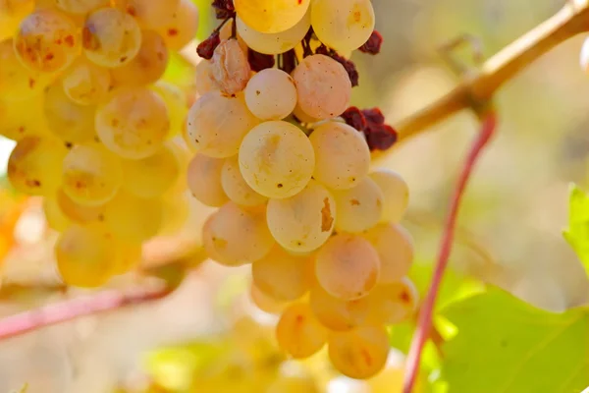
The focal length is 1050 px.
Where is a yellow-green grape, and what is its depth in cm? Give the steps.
Position in the image: (277, 159)
Endpoints: (259, 125), (294, 194)
Size in pixels = sqrt((294 - 259)^2 + (194 - 125)^2) = 77 px
Actual size ≈ 1.7 cm
Depth = focal length * actual size / size in pixels = 1050 * 1.7 / 77 = 23.2 cm
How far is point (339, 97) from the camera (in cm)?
22.6
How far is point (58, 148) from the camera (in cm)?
28.5
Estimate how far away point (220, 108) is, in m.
0.23
